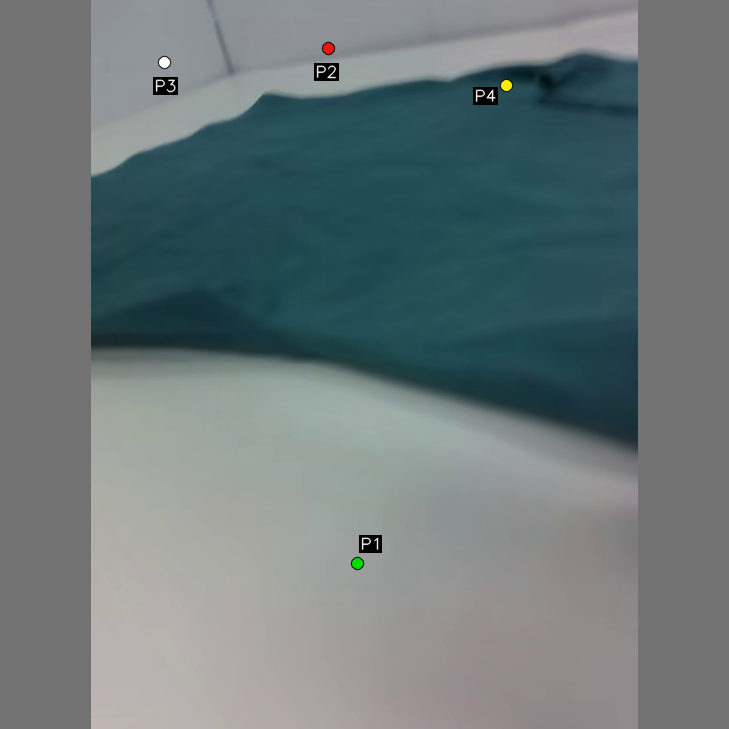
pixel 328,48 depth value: 42.4 inches.
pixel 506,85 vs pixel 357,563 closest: Pixel 357,563.
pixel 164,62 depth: 41.8 inches.
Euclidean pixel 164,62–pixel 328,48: 9.8 inches.
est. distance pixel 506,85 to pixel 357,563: 21.4 inches.
